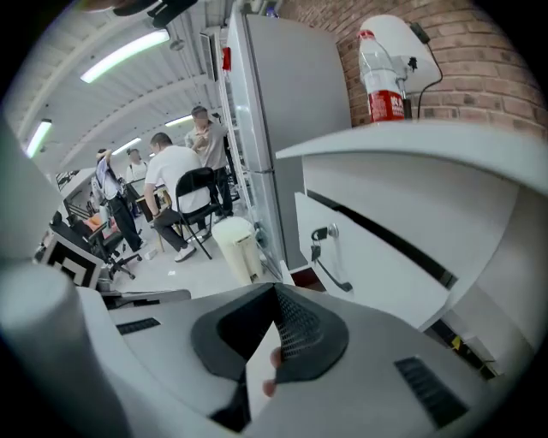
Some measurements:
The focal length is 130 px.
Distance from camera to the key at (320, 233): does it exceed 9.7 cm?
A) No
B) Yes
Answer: B
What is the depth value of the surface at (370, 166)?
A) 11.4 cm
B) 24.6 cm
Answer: A
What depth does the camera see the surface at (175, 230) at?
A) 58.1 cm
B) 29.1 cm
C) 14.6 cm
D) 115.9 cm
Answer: D
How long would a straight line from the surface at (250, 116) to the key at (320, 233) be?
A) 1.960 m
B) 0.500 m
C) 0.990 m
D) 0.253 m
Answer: B
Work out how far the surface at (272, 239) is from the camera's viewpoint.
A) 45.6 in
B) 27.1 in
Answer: B
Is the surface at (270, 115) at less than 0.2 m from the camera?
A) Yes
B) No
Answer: B
